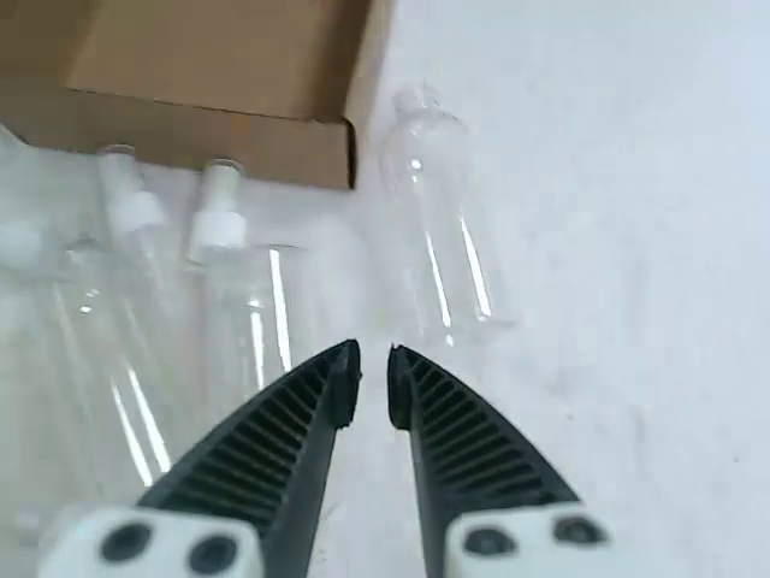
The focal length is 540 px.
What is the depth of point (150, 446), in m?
0.21
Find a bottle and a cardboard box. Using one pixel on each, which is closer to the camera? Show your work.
Bottle: pixel (458, 298), depth ≈ 23.4 cm
Cardboard box: pixel (260, 83), depth ≈ 28.3 cm
Compare the depths: 23.4 < 28.3
Closer: bottle
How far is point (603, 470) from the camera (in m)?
0.21
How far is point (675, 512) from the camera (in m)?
0.21
